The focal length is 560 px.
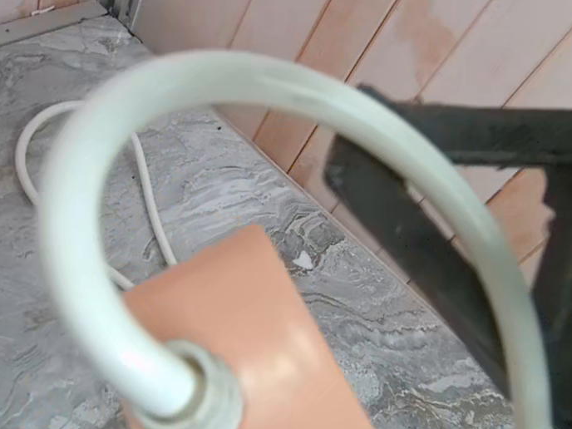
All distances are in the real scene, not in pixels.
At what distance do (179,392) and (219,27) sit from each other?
54.9cm

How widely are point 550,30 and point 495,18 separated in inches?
1.77

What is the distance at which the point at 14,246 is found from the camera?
389 millimetres

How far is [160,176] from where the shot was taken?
1.612 feet

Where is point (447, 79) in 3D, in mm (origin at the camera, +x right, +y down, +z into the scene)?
(149, -114, 514)

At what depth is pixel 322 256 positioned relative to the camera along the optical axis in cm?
52.6

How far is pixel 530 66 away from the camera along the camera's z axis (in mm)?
481

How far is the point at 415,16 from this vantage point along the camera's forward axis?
50.0 centimetres

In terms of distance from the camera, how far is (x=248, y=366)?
0.242ft

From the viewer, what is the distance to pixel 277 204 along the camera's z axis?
539 millimetres

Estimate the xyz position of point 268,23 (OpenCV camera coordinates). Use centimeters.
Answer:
(-1.6, -17.1, 55.4)

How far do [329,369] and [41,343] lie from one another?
330mm

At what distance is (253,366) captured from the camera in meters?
0.074

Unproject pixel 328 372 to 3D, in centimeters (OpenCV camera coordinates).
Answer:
(0.6, 2.0, 7.5)

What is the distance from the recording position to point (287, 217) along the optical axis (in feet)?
1.752
